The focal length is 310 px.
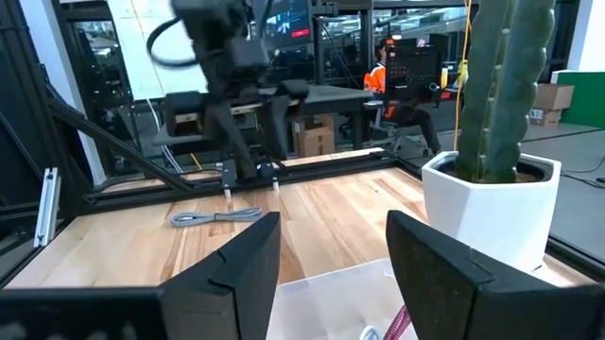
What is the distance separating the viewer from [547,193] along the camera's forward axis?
29.9 cm

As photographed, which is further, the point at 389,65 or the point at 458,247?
the point at 389,65

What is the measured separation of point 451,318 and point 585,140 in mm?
5087

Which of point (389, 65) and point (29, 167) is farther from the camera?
point (29, 167)

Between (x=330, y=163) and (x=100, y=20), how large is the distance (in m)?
3.364

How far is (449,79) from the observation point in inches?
106.61

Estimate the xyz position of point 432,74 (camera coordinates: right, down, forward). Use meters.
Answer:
(0.992, -0.770, 2.441)

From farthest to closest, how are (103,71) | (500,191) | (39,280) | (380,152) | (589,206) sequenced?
(103,71), (589,206), (380,152), (39,280), (500,191)

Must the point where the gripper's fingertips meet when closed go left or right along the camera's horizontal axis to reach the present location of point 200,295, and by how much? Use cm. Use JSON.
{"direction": "left", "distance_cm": 2.6}

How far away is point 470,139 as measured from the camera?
1.139 ft

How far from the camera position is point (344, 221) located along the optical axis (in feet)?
1.793

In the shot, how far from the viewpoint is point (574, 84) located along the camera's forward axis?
427.3cm

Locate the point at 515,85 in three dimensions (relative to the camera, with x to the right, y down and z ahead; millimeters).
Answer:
(208, -85, 305)

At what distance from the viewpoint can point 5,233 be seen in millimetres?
615

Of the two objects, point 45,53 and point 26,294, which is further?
point 45,53

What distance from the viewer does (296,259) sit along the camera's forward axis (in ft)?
1.475

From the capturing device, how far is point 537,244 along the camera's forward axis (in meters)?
0.332

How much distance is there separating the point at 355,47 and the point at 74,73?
3.002 m

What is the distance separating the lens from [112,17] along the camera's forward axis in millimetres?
2746

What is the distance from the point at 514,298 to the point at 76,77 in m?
3.979

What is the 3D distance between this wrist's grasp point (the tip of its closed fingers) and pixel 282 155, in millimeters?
282

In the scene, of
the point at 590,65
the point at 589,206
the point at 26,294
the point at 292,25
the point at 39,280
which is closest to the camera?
the point at 26,294

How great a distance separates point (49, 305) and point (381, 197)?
2.027ft

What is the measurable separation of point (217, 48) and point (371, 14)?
3639 mm

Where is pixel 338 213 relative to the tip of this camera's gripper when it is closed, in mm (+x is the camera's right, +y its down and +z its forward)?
(47, 63, 466)

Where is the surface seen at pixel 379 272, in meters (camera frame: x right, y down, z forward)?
(0.075, 0.108, 0.324)

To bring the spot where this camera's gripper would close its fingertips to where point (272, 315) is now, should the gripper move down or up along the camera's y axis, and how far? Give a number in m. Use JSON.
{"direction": "down", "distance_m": 0.125}
